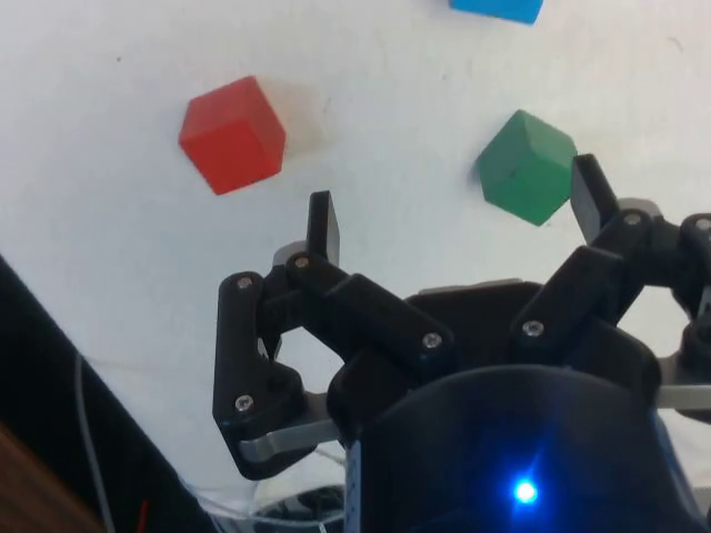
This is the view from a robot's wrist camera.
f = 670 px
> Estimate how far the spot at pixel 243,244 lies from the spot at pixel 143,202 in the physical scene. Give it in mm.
Estimated: 85 mm.
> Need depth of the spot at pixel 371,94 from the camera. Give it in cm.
It's 46.1 cm away.
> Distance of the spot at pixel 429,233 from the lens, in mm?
Its depth is about 553 mm.
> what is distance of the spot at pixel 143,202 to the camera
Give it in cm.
53.0 cm.
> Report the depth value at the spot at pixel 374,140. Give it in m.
Depth: 0.487 m.
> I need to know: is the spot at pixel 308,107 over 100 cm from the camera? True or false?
False.
